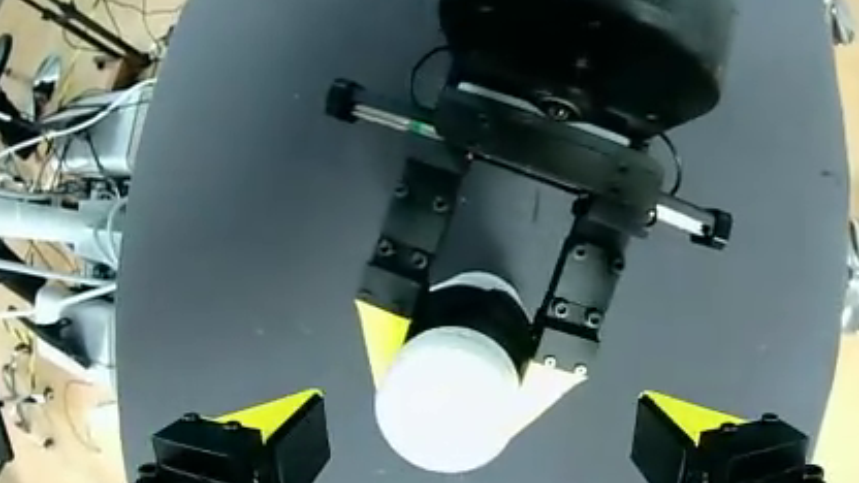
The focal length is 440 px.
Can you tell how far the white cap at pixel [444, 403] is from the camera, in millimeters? 111 millimeters
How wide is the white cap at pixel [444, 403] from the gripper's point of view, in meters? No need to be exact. 0.04 meters
